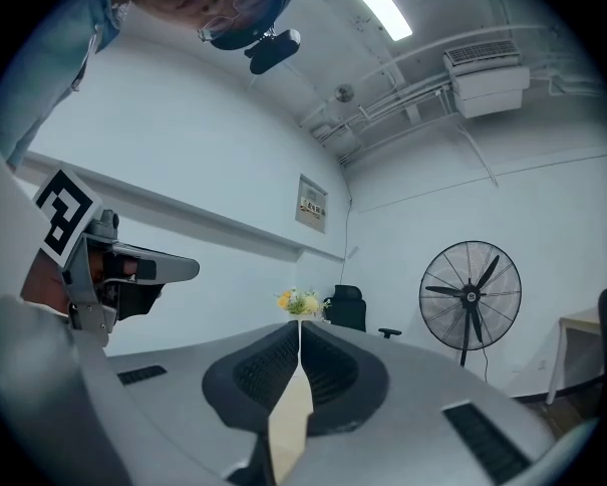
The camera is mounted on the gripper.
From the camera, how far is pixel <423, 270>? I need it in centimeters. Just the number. 140.9
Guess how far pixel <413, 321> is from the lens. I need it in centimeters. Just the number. 132.0
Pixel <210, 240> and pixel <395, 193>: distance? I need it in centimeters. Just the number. 226.2
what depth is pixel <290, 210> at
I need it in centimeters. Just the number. 151.1
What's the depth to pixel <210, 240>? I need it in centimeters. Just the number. 106.8
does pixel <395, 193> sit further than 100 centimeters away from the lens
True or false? True
